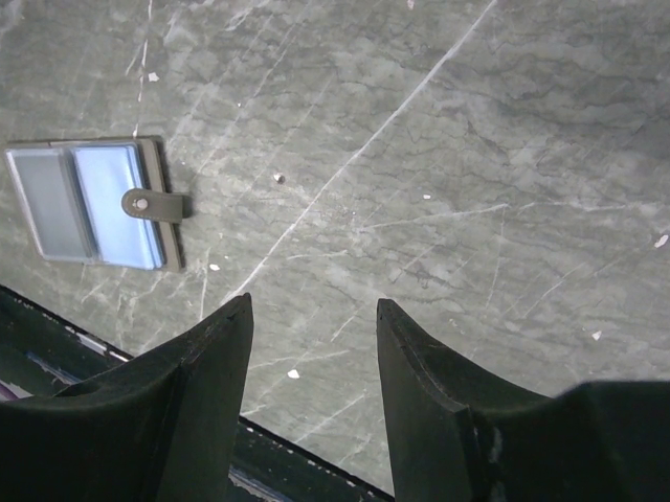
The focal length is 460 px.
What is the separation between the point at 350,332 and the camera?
13.17 inches

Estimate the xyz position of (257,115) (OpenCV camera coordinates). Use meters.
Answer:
(-0.051, -0.088, 0.295)

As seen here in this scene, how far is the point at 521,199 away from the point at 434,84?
8.3 cm

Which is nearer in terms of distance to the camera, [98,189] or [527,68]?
[527,68]

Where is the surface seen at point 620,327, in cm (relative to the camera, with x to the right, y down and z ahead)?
(17.2, 4.6, 27.4)

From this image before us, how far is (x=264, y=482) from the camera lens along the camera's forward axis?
0.428 meters

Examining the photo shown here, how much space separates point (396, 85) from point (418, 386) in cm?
22.0

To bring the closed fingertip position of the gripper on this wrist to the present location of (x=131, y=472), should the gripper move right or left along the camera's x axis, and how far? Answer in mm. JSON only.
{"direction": "left", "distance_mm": 20}

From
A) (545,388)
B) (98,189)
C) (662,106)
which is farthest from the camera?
(98,189)

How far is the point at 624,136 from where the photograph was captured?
0.773ft

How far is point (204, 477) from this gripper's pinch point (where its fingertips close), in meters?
0.066

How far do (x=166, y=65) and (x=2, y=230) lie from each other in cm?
25.1

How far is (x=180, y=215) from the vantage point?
0.335 m

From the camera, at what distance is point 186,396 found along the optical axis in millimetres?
81

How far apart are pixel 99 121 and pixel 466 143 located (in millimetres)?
264

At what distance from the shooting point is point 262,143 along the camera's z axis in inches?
11.84

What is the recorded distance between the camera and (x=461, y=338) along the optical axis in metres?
0.308

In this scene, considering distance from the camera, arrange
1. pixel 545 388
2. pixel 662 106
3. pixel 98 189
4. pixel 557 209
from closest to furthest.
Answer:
pixel 662 106
pixel 557 209
pixel 545 388
pixel 98 189

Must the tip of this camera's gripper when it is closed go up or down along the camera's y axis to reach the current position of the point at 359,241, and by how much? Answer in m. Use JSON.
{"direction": "up", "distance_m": 0.025}

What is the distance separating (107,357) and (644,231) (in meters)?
0.445

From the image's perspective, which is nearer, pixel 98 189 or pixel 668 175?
pixel 668 175

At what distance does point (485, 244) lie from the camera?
11.01 inches

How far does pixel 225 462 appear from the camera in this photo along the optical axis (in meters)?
0.112

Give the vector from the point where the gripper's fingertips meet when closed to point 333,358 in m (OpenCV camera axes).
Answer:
(0.006, 0.064, 0.200)

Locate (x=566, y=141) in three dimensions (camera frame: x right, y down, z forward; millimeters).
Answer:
(125, -59, 245)

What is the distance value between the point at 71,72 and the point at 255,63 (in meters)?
0.151

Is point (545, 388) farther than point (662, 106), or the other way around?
point (545, 388)
